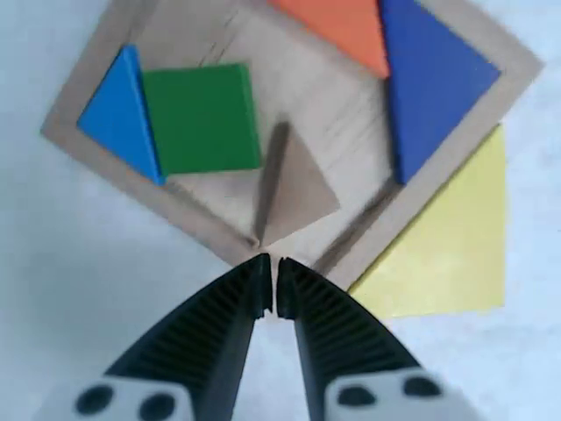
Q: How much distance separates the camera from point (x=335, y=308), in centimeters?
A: Around 10.0 cm.
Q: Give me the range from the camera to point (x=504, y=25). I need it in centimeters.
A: Roughly 12.6 cm.
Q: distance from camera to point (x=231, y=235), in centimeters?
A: The depth is 15.2 cm.
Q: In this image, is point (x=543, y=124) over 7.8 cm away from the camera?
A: Yes.
